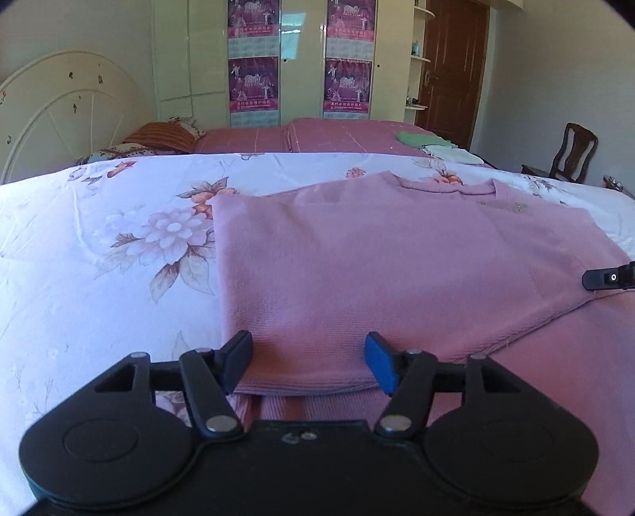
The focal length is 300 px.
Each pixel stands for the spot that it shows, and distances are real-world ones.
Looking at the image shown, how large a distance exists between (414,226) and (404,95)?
249.2 cm

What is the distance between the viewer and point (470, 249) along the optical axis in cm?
22.2

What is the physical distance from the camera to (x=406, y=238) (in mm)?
232

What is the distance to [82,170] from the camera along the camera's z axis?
319 mm

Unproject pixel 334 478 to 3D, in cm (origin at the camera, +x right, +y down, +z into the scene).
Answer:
(0.5, 4.0, 4.6)

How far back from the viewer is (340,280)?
19.1cm

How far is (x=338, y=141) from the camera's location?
130.6 centimetres

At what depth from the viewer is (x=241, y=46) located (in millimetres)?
1701

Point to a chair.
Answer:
(571, 154)

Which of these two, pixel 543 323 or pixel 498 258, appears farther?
pixel 498 258

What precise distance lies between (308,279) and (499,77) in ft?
11.85

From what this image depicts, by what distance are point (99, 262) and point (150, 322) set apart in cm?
9.0

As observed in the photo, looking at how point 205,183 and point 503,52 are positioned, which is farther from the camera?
point 503,52

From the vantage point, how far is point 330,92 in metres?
2.05

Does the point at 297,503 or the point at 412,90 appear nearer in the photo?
the point at 297,503

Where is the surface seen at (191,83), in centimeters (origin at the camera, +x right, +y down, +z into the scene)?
(-91.0, -142.2, 180.8)

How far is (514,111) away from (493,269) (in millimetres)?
3256

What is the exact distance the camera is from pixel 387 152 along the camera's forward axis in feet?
3.98
